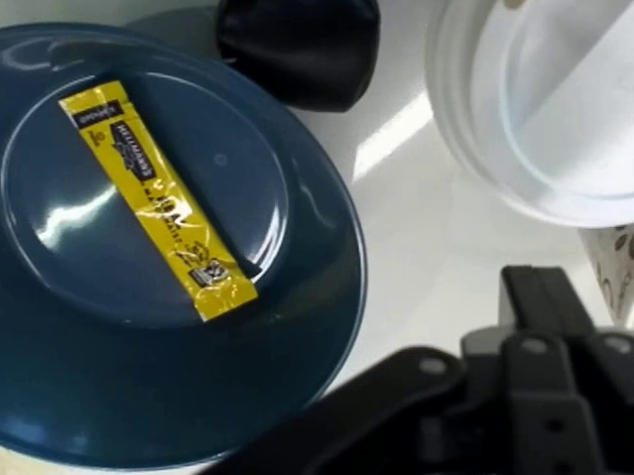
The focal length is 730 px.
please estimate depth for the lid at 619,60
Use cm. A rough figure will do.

17 cm.

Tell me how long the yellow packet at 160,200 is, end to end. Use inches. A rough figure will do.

4 in.

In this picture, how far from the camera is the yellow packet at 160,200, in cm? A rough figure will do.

29 cm.

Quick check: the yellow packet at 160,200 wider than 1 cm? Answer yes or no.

Yes.

